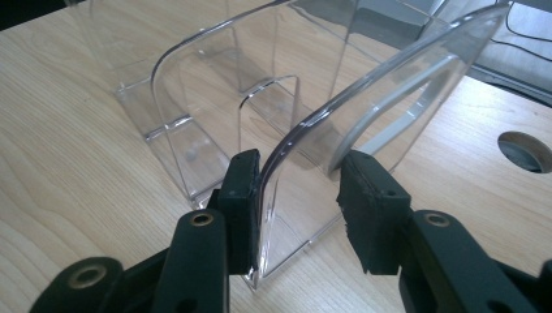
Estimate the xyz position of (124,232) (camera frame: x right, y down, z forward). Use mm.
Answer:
(-107, 54, 199)

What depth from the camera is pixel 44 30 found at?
0.342 meters

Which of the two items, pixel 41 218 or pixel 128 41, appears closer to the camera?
pixel 41 218

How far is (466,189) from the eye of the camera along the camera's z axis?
9.27 inches

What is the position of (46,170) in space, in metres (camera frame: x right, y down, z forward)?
(-0.184, 0.011, 0.226)

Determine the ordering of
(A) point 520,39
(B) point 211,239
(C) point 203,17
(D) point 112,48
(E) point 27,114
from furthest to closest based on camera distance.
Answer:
(A) point 520,39 → (C) point 203,17 → (D) point 112,48 → (E) point 27,114 → (B) point 211,239

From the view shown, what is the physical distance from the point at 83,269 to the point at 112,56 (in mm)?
327

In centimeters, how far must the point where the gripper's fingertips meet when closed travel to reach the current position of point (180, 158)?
15.7

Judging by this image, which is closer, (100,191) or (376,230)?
(376,230)

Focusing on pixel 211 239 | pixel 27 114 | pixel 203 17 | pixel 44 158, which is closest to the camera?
pixel 211 239

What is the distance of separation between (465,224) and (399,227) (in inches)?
7.29

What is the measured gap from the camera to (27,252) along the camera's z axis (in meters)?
0.188

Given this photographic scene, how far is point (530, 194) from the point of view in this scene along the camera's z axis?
9.28 inches

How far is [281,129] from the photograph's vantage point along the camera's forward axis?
26.9 centimetres

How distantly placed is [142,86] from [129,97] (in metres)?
0.018

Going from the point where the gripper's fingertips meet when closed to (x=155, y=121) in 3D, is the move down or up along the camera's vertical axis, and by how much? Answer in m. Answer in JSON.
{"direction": "up", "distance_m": 0.038}

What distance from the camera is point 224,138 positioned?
0.260 meters

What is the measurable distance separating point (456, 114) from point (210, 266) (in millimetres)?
315

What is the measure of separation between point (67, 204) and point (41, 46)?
0.746 ft

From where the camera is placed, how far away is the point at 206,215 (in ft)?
0.234

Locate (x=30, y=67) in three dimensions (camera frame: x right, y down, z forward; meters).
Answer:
(-0.262, -0.095, 0.300)

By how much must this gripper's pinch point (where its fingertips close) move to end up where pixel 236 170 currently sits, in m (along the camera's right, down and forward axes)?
(-0.021, -0.002, -0.024)

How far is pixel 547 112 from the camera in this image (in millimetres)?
298

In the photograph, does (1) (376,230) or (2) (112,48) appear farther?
(2) (112,48)

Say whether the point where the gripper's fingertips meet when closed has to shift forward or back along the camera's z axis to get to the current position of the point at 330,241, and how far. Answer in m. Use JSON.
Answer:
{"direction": "forward", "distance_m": 0.091}

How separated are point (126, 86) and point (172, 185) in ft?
0.445

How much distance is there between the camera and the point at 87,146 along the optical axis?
0.794 feet
